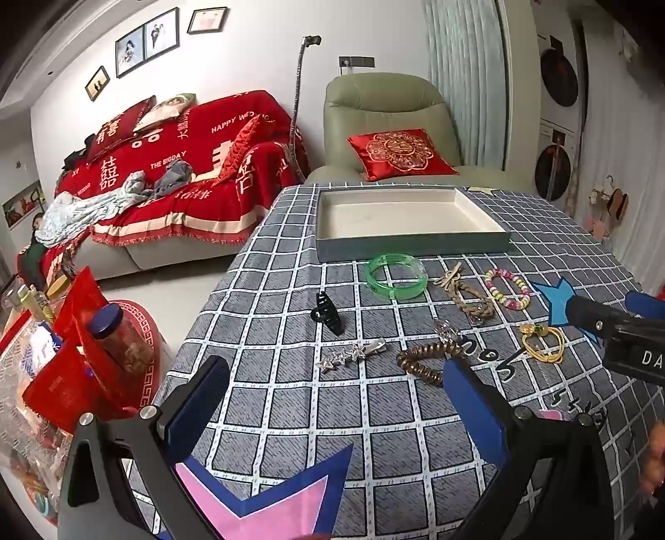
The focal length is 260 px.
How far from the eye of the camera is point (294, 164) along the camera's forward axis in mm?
986

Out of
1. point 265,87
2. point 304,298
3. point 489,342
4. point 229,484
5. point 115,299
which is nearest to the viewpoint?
point 229,484

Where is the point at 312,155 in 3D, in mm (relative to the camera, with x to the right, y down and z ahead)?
(-169, -940, 1695)

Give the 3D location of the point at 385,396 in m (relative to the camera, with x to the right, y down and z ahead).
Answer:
(0.039, 0.089, 0.188)

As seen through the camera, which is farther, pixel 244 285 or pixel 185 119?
pixel 185 119

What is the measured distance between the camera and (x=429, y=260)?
13.08 inches

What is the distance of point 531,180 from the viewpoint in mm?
1152

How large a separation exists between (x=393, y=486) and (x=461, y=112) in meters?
1.732

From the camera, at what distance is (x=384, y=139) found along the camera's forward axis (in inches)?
42.34

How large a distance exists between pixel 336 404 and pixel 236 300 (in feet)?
0.574

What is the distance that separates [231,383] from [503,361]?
0.253 metres

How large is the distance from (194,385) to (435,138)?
1.559m

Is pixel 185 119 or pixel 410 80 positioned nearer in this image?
pixel 410 80

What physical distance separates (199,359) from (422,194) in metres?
0.489

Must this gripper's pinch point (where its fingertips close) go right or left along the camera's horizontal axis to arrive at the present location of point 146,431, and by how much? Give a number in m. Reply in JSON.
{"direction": "left", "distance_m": 0.057}

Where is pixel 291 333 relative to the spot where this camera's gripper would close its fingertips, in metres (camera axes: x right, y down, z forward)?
(-0.043, 0.014, 0.121)

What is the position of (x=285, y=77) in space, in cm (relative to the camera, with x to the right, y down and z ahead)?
(-35.4, -146.4, 135.8)

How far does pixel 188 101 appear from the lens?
50.61 inches

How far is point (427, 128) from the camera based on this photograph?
47.15 inches

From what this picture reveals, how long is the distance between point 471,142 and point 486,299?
140.9 centimetres

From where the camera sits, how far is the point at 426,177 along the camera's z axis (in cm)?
95.6

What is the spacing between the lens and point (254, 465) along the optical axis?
0.146 metres

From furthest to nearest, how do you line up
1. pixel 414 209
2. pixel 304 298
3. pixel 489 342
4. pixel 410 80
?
1. pixel 410 80
2. pixel 414 209
3. pixel 304 298
4. pixel 489 342

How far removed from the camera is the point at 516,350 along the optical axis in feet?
0.659

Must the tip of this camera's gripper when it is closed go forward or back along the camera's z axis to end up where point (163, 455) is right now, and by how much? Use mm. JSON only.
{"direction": "back", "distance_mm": 84}

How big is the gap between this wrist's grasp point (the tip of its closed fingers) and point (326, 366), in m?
0.090
